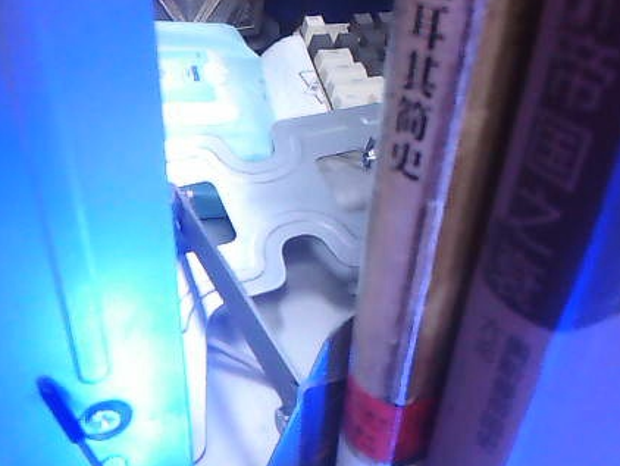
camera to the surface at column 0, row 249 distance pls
83 mm
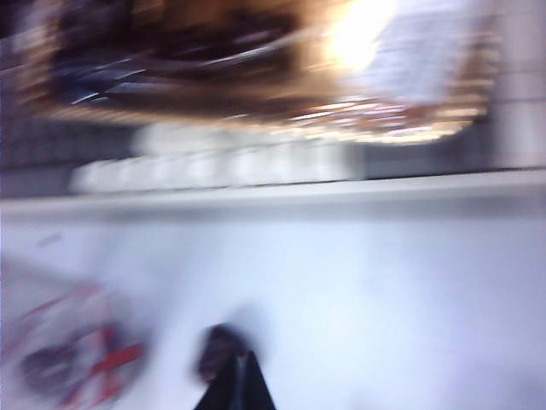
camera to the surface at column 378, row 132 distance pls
146 mm
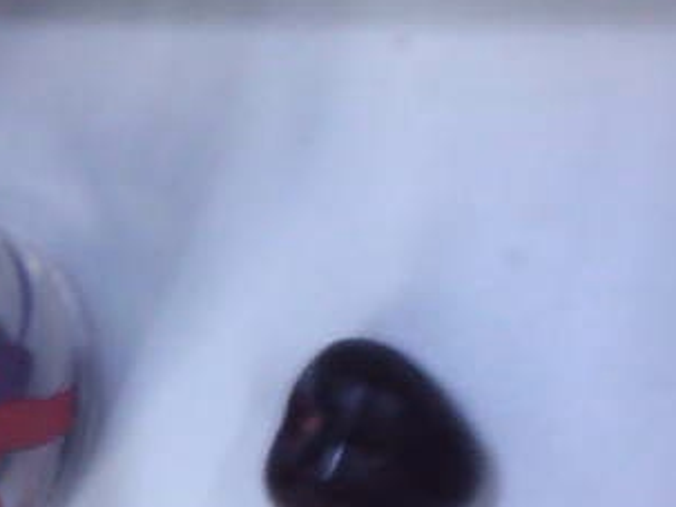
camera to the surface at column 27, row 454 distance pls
160 mm
